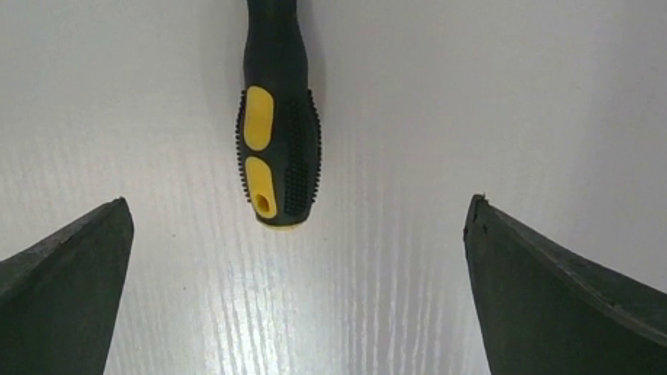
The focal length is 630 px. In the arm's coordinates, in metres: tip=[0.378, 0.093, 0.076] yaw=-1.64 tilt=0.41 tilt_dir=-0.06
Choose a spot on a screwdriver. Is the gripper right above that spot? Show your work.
Screwdriver: pixel (278, 118)
Spot straight below the gripper: (298, 130)
Offset right in the image ≈ -0.005 m
Offset up in the image ≈ 0.005 m
Image right, in the arm's axes = (cos(yaw), sin(yaw)) = (cos(-1.64), sin(-1.64)) = (-0.069, -0.998)
Image up, in the arm's axes = (-sin(yaw), cos(yaw)) = (0.998, -0.069)
Move = offset right * image right + offset up * image up = -0.005 * (-0.069, -0.998) + 0.005 * (0.998, -0.069) = (0.005, 0.005) m
Target = tip + move = (0.378, 0.093) + (0.005, 0.005) = (0.383, 0.098) m
Distance to move = sqrt(0.005^2 + 0.005^2) = 0.007 m
Lined up (within 0.02 m)? 0.007 < 0.02, so yes
